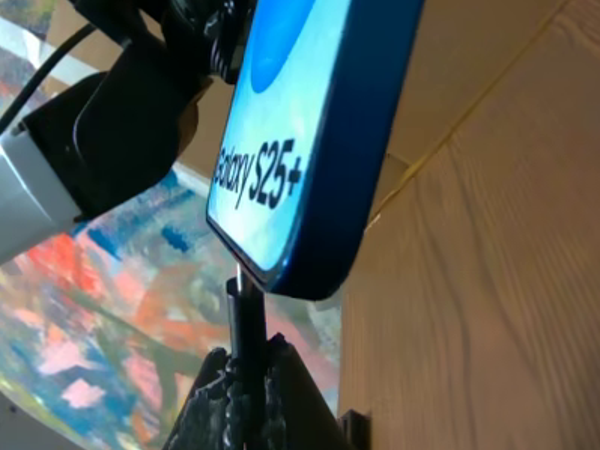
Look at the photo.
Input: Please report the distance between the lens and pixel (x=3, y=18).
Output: Its depth is about 72.6 centimetres.
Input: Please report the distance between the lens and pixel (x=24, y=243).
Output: Its depth is about 22.5 centimetres.
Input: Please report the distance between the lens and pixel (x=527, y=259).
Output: Its depth is about 45.1 centimetres.
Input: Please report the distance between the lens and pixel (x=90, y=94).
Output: Its depth is about 20.3 centimetres.
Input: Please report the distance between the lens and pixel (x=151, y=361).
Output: Its depth is about 112.5 centimetres.
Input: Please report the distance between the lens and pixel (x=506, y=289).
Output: Its depth is about 45.7 centimetres.
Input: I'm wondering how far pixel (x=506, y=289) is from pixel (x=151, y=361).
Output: Best guess: 89.3 centimetres.
